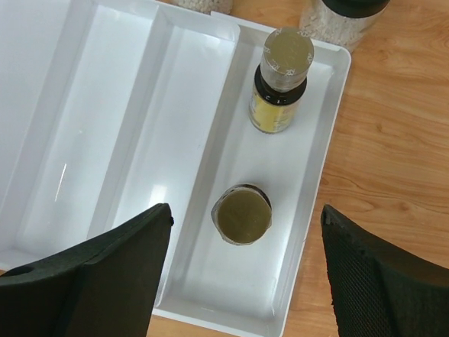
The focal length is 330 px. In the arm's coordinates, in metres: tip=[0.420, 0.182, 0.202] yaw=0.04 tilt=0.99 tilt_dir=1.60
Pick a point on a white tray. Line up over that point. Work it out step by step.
White tray: at (50, 102)
Spot straight below the gripper: (243, 212)
Offset right in the picture ≈ -0.195 m
Offset up in the picture ≈ 0.105 m
Picture right, in the arm's axes = (cos(yaw), sin(yaw)) = (cos(0.04), sin(0.04)) = (0.999, 0.040)
Picture up, in the arm's axes = (-sin(yaw), cos(yaw)) = (-0.040, 0.999)
Move = offset right · picture right + offset up · picture up = -0.195 · (0.999, 0.040) + 0.105 · (-0.040, 0.999) = (-0.199, 0.097) m
New position = tip + move = (0.420, 0.182) + (-0.199, 0.097) = (0.221, 0.279) m
Distance to move = √((-0.199)² + 0.097²) = 0.221 m
Lined up before the move (within 0.02 m)? 0.221 ≥ 0.02, so no
